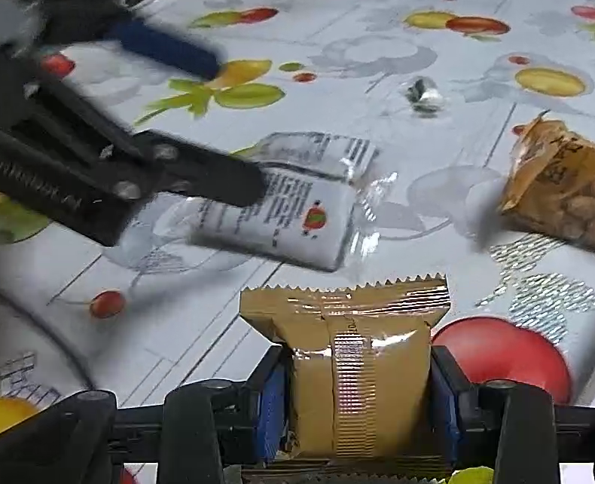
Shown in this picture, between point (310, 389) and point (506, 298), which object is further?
point (506, 298)

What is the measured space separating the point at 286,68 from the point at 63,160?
12.16 inches

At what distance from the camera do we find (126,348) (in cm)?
22.0

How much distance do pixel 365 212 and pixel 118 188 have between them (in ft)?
0.47

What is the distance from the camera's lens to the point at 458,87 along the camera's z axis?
37.9 centimetres

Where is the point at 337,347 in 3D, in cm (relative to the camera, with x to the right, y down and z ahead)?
(0.9, 2.4, 12.8)

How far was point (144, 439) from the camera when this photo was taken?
3.43 inches

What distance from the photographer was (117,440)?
0.282ft

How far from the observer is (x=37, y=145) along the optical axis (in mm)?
152

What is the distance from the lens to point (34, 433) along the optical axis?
75 mm

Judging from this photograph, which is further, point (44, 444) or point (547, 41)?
point (547, 41)

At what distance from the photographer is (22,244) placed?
0.28 metres

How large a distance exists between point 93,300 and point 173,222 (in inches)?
2.45

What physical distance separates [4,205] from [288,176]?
0.18 metres

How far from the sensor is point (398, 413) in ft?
0.40

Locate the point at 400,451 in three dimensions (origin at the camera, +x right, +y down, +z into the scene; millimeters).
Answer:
(22, 48, 120)
